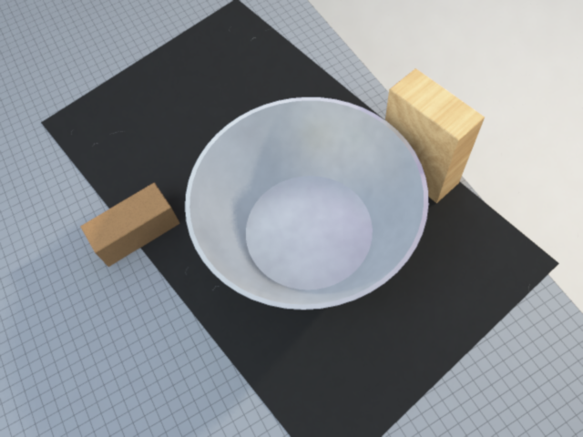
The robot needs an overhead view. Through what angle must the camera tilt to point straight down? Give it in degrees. 28
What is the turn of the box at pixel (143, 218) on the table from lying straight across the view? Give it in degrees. 34
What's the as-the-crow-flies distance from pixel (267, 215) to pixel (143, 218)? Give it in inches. 4.8
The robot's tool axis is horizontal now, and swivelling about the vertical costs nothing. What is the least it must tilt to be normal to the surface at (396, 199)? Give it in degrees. 28
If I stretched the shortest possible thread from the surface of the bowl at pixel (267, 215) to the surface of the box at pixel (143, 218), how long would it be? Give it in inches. 1.8
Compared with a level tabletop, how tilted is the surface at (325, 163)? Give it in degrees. 60
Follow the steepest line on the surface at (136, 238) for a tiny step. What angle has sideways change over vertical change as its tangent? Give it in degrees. 0
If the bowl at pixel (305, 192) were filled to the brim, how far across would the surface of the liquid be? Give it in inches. 8.0
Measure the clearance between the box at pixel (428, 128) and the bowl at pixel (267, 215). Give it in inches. 0.4
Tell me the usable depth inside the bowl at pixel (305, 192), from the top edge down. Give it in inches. 2.9
